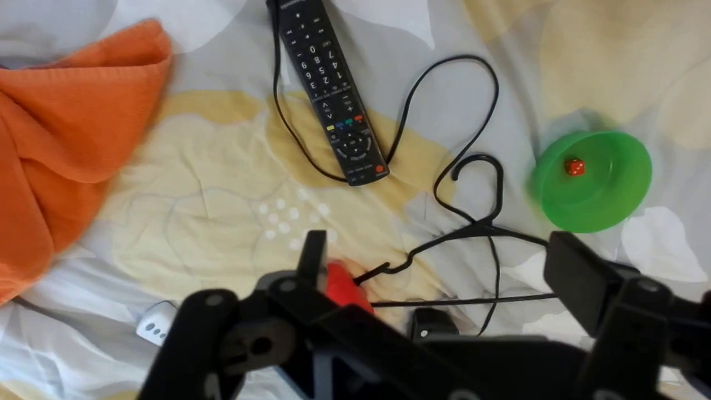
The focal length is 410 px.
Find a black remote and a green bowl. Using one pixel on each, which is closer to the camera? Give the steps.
Black remote: at (307, 34), depth ≈ 38.5 cm
Green bowl: at (589, 200), depth ≈ 48.3 cm
Comparison: 38.5 < 48.3
Answer: black remote
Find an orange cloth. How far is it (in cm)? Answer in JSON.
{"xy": [78, 103], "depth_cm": 39.9}
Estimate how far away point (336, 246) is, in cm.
51.8
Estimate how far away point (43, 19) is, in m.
0.38
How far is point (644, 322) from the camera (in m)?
0.09
